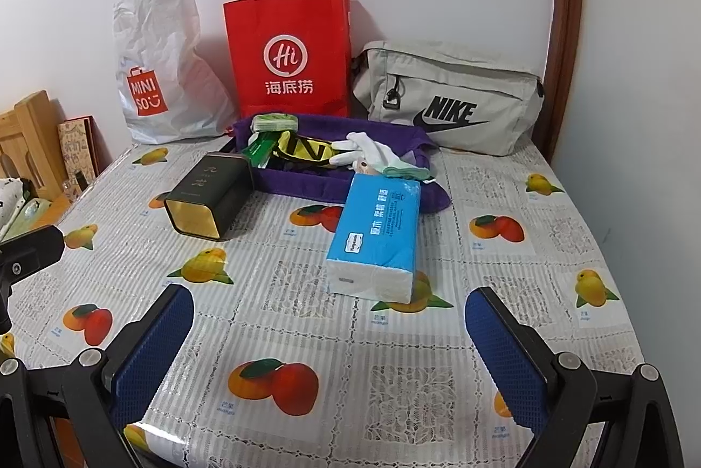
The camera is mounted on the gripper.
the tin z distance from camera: 0.392 meters
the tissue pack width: 0.085 meters
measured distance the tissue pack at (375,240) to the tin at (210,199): 0.206 meters
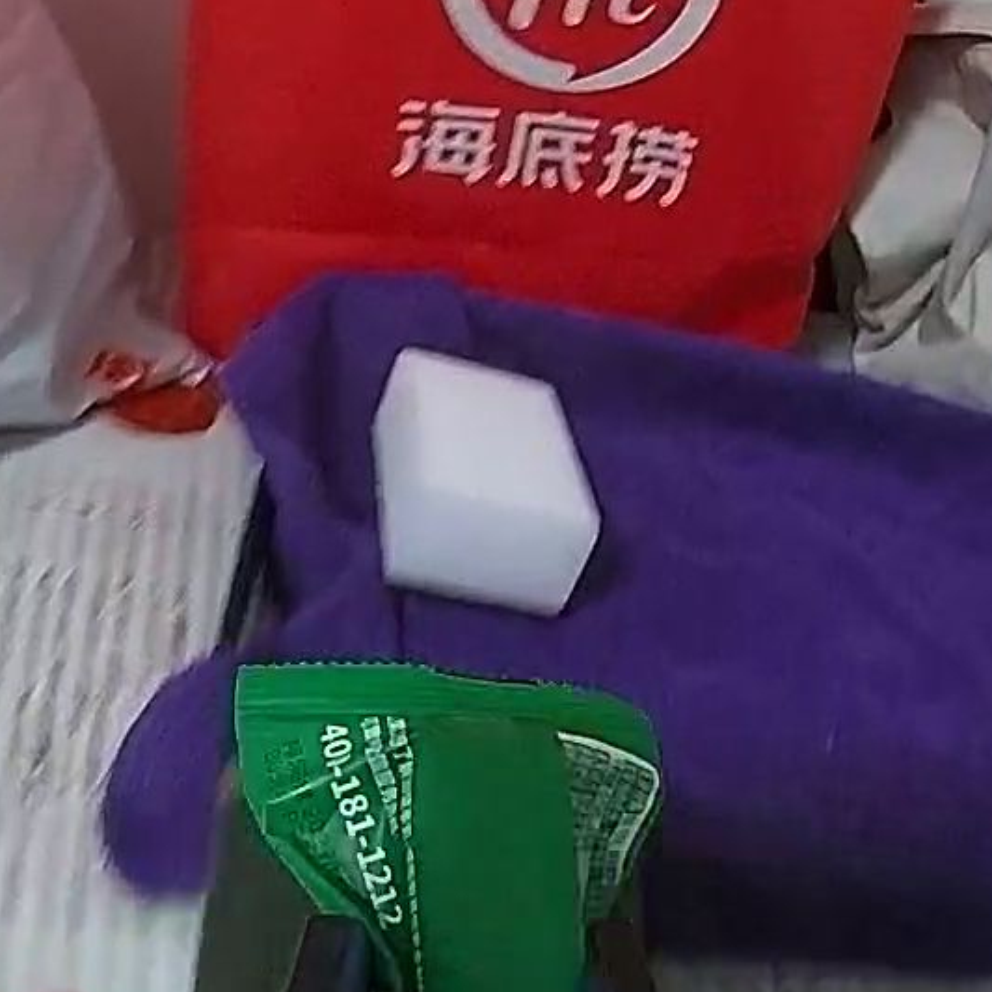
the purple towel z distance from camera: 0.325 meters
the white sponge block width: 0.062 meters
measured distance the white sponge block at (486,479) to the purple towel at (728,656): 0.089 meters
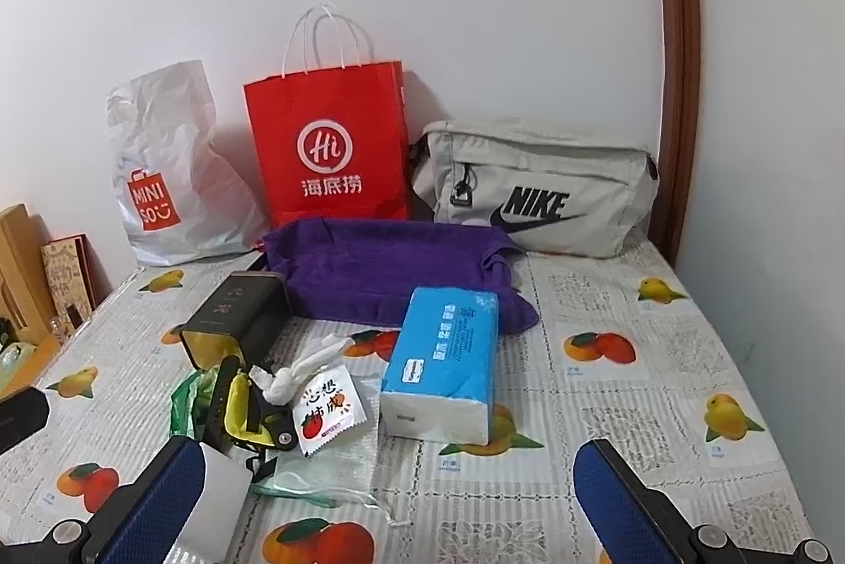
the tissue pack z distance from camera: 0.353 meters
